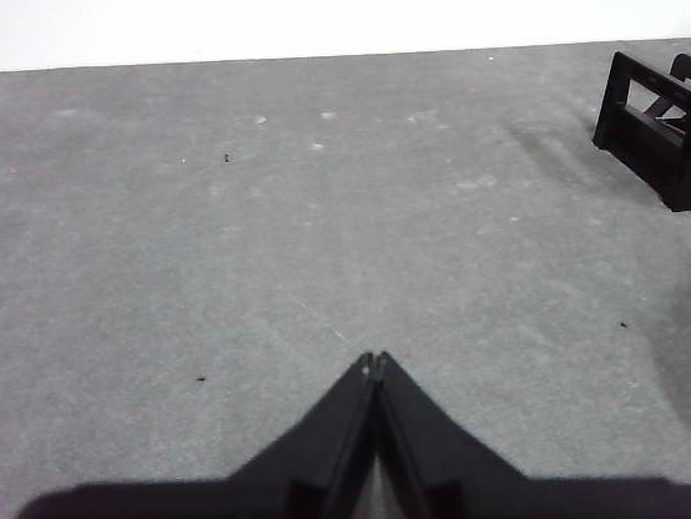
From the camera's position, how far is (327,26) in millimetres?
707

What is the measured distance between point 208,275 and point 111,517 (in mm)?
299

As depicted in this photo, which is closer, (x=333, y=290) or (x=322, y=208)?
(x=333, y=290)

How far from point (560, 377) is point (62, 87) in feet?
1.949

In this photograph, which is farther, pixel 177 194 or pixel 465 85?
pixel 465 85

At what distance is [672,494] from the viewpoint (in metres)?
0.053

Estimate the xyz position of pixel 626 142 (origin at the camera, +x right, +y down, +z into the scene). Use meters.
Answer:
(0.229, -0.095, 0.453)

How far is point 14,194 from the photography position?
435 millimetres

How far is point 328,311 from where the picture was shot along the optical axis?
317mm

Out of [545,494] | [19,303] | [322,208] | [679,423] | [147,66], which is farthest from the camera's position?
[147,66]

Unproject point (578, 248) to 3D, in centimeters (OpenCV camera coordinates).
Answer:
(15.0, -0.7, 36.0)

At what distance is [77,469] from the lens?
0.241 metres

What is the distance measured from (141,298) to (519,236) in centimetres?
23.9

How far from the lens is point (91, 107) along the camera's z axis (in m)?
0.580

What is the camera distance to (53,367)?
0.947 feet

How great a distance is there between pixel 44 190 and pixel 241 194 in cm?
14.7

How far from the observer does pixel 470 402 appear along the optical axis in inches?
10.30

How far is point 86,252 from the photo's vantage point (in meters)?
0.370

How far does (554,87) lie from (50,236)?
0.507 m

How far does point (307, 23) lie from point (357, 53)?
72 millimetres

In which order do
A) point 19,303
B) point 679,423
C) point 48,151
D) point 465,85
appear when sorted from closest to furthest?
point 679,423
point 19,303
point 48,151
point 465,85

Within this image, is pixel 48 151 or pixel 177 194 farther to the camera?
pixel 48 151

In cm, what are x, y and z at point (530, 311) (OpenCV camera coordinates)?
(10.3, 2.9, 31.2)
